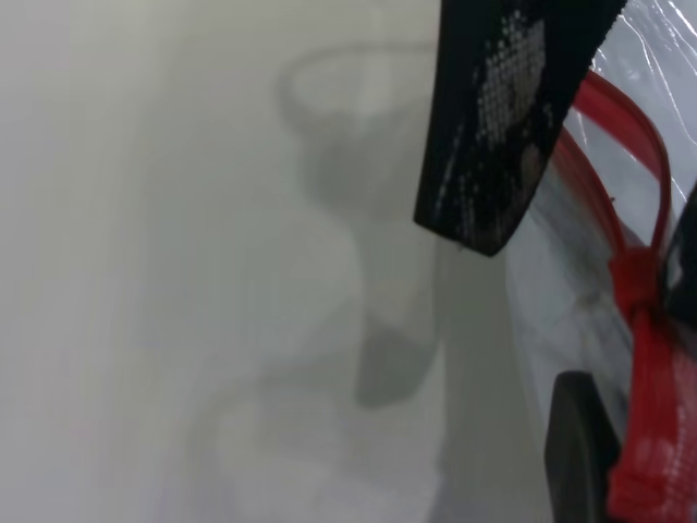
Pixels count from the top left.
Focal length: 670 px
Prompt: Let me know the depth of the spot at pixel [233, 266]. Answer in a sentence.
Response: As far as I can tell, the spot at pixel [233, 266] is 231 mm from the camera.

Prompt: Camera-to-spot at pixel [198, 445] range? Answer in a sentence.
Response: The scene depth at the spot at pixel [198, 445] is 206 mm.

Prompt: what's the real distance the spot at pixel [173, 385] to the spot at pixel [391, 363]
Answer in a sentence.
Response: The estimated distance from the spot at pixel [391, 363] to the spot at pixel [173, 385] is 70 mm.

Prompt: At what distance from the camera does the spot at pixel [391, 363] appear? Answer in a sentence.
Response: Seen from the camera, the spot at pixel [391, 363] lies at a depth of 215 mm.

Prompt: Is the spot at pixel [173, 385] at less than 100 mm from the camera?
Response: No.

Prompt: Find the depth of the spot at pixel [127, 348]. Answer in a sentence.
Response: The camera is separated from the spot at pixel [127, 348] by 220 mm.

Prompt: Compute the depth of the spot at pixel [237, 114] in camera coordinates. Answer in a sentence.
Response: The spot at pixel [237, 114] appears at a camera distance of 259 mm.

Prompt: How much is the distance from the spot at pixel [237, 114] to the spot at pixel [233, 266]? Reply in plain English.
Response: Straight-line distance, the spot at pixel [237, 114] to the spot at pixel [233, 266]: 65 mm.

